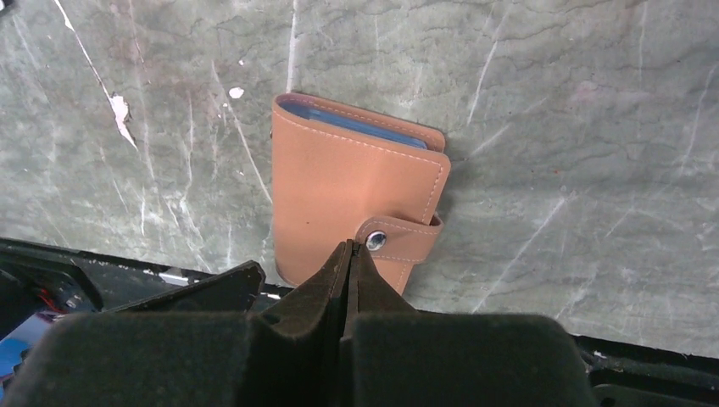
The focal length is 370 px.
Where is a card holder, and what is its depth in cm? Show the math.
Location: (339, 186)
Edges: (272, 187), (439, 199)
Size in the image = sqrt((439 - 272)**2 + (199 - 187)**2) = 167 px
True size ~ 7.7 cm
Distance from the camera = focal length * true size / size in the image = 370 * 7.7 / 167 = 17.1 cm
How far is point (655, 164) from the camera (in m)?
0.132
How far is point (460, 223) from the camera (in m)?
0.174
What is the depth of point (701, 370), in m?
0.181
